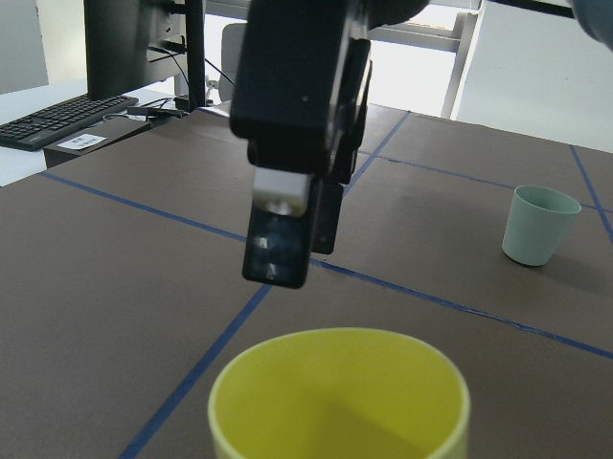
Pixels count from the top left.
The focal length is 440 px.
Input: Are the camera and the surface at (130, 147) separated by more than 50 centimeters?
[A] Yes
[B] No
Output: [A] Yes
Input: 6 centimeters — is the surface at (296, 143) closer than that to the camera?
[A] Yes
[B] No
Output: [B] No
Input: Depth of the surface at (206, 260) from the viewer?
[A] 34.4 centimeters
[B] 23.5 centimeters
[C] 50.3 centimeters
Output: [C] 50.3 centimeters
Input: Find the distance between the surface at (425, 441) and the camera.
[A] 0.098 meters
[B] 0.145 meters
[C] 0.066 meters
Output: [B] 0.145 meters
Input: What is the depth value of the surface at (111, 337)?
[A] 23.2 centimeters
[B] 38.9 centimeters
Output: [B] 38.9 centimeters
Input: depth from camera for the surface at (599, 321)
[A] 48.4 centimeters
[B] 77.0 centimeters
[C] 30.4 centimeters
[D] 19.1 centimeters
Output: [A] 48.4 centimeters
